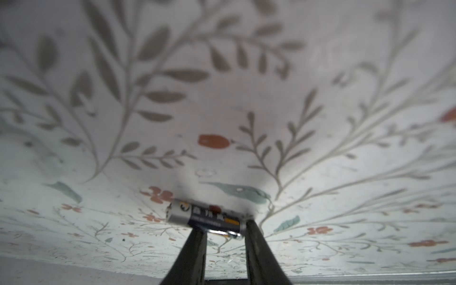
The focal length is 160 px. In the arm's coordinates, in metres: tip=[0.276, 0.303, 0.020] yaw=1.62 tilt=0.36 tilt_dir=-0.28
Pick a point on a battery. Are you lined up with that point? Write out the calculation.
Battery: at (184, 213)
Going straight down, the gripper lands at: (225, 221)
Offset right in the image ≈ -0.019 m
Offset up in the image ≈ 0.025 m
Image right, in the arm's axes = (cos(yaw), sin(yaw)) = (cos(1.62), sin(1.62)) = (-0.049, 0.999)
Image up, in the arm's axes = (-sin(yaw), cos(yaw)) = (-0.999, -0.049)
Move = offset right × image right + offset up × image up = -0.019 × (-0.049, 0.999) + 0.025 × (-0.999, -0.049) = (-0.024, -0.020) m
Goal = tip + move = (0.276, 0.303) + (-0.024, -0.020) = (0.252, 0.283) m
Length of the move = √((-0.024)² + (-0.020)²) = 0.031 m
Lined up (within 0.02 m)? 0.031 ≥ 0.02, so no
